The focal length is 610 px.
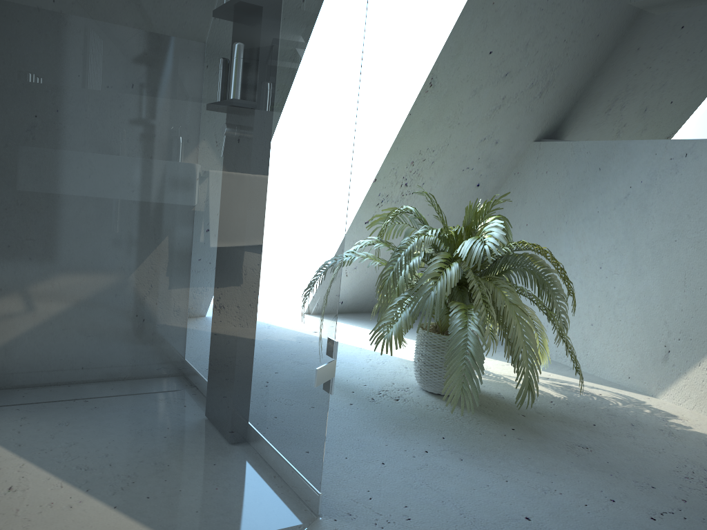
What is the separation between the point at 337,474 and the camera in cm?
183

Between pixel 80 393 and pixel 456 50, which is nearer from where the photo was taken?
pixel 80 393

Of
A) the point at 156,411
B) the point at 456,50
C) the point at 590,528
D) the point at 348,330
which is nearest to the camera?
the point at 156,411

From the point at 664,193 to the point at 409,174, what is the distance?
129cm

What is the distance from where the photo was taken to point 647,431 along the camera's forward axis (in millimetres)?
2458

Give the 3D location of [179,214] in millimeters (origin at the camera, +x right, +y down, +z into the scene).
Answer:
(-262, -75, 920)

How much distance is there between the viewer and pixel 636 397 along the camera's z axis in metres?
2.90

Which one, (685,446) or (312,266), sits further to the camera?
(685,446)

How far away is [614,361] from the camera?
10.3 feet

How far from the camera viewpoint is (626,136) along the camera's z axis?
3.23 meters

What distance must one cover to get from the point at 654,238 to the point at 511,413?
1179mm

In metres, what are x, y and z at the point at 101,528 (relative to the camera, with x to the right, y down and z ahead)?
(-0.35, 0.37, 0.86)

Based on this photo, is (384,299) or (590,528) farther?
(384,299)

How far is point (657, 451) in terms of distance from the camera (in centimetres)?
226

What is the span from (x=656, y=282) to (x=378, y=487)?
6.24ft

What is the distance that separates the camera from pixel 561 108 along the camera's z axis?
3.49 meters

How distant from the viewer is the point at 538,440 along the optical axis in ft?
7.38

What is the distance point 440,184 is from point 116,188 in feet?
9.63

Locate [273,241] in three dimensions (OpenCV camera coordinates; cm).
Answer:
(-15, -4, 118)

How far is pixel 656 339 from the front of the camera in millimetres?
2938

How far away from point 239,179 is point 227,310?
23 cm

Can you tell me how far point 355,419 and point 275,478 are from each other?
973 mm

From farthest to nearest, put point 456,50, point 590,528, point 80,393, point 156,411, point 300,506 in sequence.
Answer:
1. point 456,50
2. point 590,528
3. point 300,506
4. point 156,411
5. point 80,393
